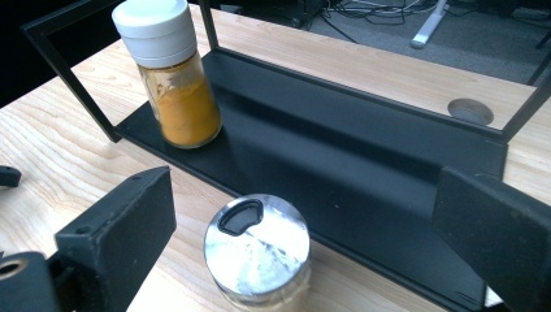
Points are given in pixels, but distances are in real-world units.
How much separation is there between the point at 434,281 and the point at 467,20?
7.636 ft

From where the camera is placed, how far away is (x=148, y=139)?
35.5 cm

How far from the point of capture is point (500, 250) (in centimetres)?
7.2

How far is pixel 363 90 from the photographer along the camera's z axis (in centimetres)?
39.5

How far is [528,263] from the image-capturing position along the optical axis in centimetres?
6.6

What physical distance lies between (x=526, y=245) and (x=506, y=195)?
0.49 inches

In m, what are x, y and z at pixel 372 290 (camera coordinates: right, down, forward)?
(0.081, 0.112, 0.233)

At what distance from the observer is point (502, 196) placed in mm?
72

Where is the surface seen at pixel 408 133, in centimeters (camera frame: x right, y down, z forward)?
(16.0, -2.7, 33.8)

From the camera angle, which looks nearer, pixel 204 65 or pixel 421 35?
pixel 204 65

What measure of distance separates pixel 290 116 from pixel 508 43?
2.052 metres

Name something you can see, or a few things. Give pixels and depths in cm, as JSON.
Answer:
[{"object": "white-lidded jar", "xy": [173, 72], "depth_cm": 27.5}]

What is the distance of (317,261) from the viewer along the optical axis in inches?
9.93

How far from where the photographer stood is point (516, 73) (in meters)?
1.521

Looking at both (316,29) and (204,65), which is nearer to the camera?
(204,65)

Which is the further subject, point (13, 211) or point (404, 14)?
point (404, 14)

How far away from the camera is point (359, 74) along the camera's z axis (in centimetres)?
41.9

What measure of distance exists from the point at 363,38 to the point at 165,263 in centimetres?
193.4
